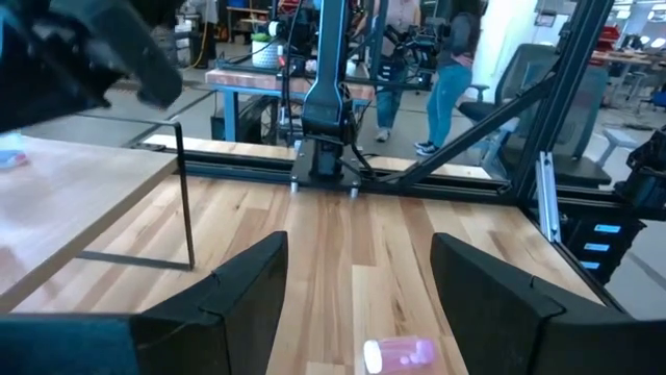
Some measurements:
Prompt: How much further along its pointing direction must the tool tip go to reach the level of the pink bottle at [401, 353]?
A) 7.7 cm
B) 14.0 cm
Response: B

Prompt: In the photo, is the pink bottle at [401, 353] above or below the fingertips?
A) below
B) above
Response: A

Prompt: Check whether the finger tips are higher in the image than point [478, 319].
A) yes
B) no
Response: A

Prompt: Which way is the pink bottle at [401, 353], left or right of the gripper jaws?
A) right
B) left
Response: A

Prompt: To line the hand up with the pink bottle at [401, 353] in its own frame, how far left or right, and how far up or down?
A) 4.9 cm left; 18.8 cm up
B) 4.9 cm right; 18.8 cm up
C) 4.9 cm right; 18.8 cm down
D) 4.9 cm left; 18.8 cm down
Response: C

